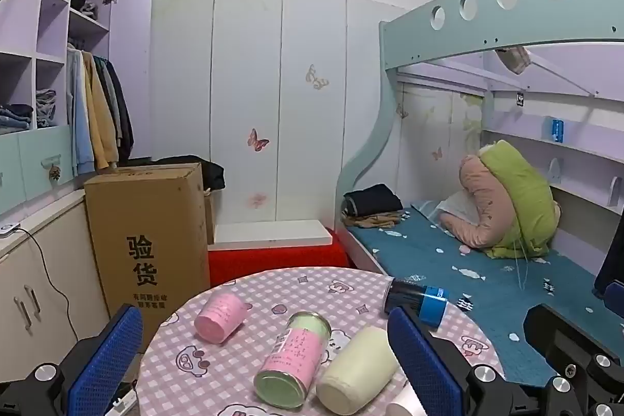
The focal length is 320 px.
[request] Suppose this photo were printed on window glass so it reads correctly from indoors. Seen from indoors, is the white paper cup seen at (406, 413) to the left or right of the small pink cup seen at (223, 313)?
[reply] Right
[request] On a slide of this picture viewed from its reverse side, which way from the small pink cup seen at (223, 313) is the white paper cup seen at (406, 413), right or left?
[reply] Left
